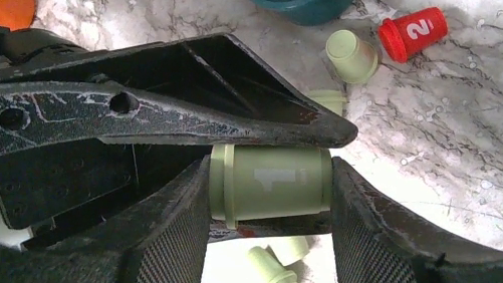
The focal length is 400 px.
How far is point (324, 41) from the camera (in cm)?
34.6
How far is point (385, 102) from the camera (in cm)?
31.3
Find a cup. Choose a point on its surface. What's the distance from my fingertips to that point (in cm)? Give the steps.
Where the fingertips would meet: pixel (262, 170), depth ≈ 14.9 cm
Cup: pixel (408, 34), depth ≈ 28.5 cm
Ahead = object depth - fingertip depth = 28.5 - 14.9 = 13.6 cm
Right of the fingertips ≈ 10.0 cm
Down from the fingertips ≈ -8.2 cm
Total distance = sqrt(ahead^2 + right^2 + down^2) = sqrt(13.6^2 + 10.0^2 + (-8.2)^2) = 18.8 cm
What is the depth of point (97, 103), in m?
0.125
